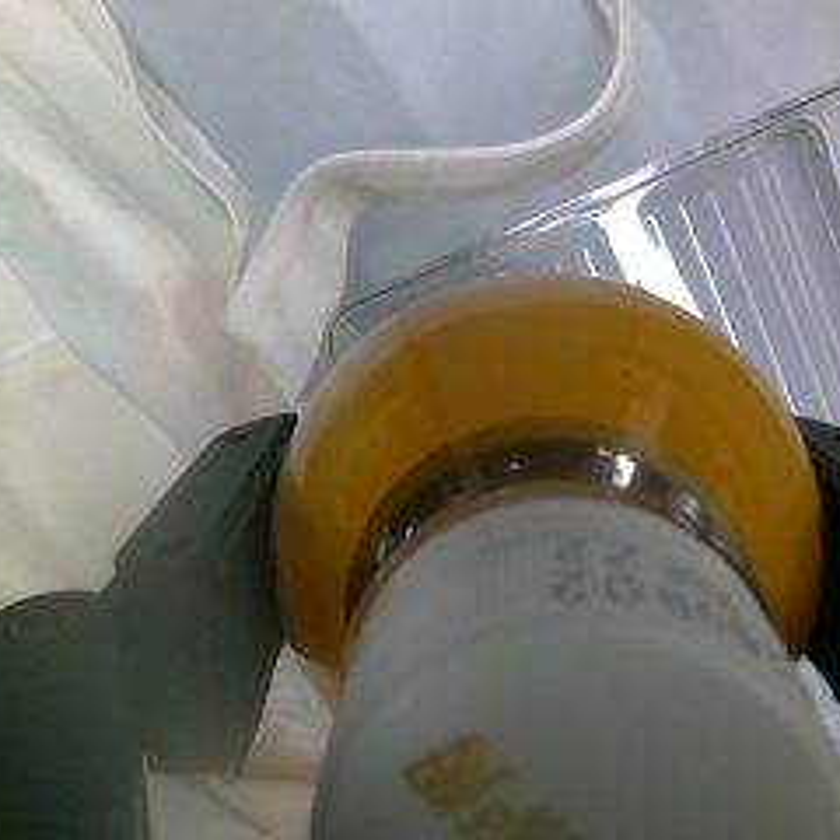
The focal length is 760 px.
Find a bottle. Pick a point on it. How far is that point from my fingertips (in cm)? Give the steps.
Where the fingertips would meet: at (521, 463), depth ≈ 11.2 cm
Bottle: at (547, 537), depth ≈ 6.1 cm
Ahead = object depth - fingertip depth = 6.1 - 11.2 = -5.1 cm
Right of the fingertips ≈ -0.2 cm
Down from the fingertips ≈ 0.3 cm
Total distance = sqrt(ahead^2 + right^2 + down^2) = sqrt((-5.1)^2 + (-0.2)^2 + 0.3^2) = 5.1 cm
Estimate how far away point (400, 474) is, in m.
0.077
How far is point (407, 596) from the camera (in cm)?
6.1
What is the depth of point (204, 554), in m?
0.075
